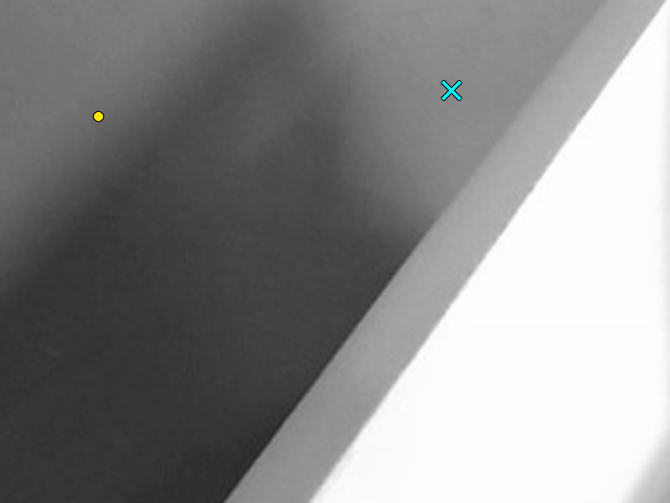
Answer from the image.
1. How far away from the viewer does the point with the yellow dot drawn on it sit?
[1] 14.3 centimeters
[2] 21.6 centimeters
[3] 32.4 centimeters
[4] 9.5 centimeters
2
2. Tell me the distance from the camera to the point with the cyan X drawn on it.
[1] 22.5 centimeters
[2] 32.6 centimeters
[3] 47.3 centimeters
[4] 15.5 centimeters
2
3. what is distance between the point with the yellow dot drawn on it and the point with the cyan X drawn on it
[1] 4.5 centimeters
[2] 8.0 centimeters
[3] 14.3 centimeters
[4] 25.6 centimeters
3
